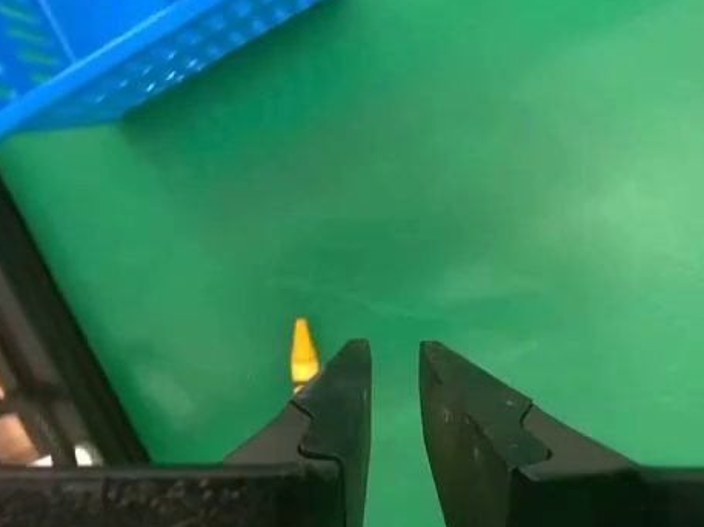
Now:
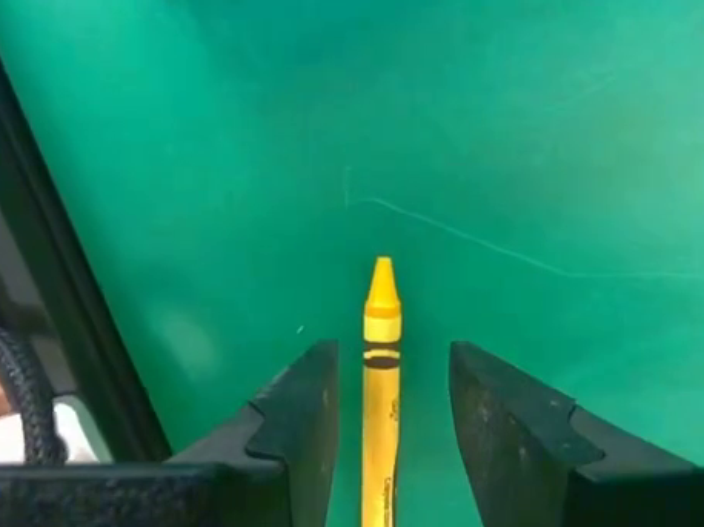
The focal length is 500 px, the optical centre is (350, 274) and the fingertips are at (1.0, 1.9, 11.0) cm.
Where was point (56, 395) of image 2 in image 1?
[75, 442]
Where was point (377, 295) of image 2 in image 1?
[299, 346]
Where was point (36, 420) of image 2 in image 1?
[62, 460]
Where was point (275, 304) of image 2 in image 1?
[229, 361]
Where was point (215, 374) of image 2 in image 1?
[193, 420]
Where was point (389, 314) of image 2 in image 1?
[305, 360]
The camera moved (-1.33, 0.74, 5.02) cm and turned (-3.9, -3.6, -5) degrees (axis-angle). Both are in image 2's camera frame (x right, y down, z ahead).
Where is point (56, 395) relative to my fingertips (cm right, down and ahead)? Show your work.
Match in image 1: (75, 442)
Lens distortion: small
Without the rotation = (75, 442) rotated by (3.9, 3.6, 5) degrees = (108, 378)
Parallax in x = 108 - 56 = 52 px
Pixels from centre = 108 - 350 = -242 px
Depth = (focal length * move right - pixels from centre * move ahead) / parallax = (500 * (-1.33) - (-242) * 5.02) / 52 = (-665 - (-1214.84)) / 52 = 549.84 / 52 = 10.6 cm
Right of the camera = (x - centre x) * depth / focal length = (56 - 350) * 10.6 / 500 = -6.2 cm
Down from the camera = (y - centre y) * depth / focal length = (395 - 274) * 10.6 / 500 = 2.6 cm
Offset = (right, down, depth) - fingertips = (-6.2, 2.6, 10.6) - (1.0, 1.9, 11.0) = (-7.2, 0.7, -0.4) cm
Between the fingers? no
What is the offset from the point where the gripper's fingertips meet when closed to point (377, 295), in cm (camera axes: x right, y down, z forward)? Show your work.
Match in image 1: (299, 346)
Lens distortion: small
Without the rotation = (299, 346) rotated by (3.9, 3.6, 5) degrees = (326, 308)
Parallax in x = 326 - 377 = -51 px
Pixels from centre = 326 - 350 = -24 px
Depth = (focal length * move right - pixels from centre * move ahead) / parallax = (500 * (-1.33) - (-24) * 5.02) / (-51) = (-665 - (-120.48)) / (-51) = -544.52 / (-51) = 10.7 cm
Right of the camera = (x - centre x) * depth / focal length = (377 - 350) * 10.7 / 500 = 0.6 cm
Down from the camera = (y - centre y) * depth / focal length = (295 - 274) * 10.7 / 500 = 0.4 cm
Offset = (right, down, depth) - fingertips = (0.6, 0.4, 10.7) - (1.0, 1.9, 11.0) = (-0.4, -1.5, -0.3) cm
Between the fingers? maybe
